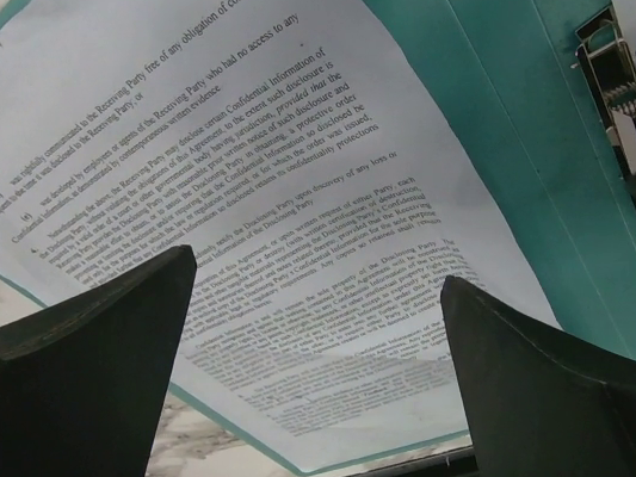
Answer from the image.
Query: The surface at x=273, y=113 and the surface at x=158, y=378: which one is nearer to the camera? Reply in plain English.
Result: The surface at x=158, y=378.
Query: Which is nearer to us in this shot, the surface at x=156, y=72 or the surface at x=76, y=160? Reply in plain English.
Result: The surface at x=156, y=72, I think.
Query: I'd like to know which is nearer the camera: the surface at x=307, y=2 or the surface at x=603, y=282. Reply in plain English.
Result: Going with the surface at x=307, y=2.
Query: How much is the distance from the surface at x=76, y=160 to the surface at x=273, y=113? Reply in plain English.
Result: About 82 millimetres apart.
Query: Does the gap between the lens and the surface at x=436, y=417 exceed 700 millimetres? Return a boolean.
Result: False
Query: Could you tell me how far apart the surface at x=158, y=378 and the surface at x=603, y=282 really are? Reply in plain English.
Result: I get 183 millimetres.
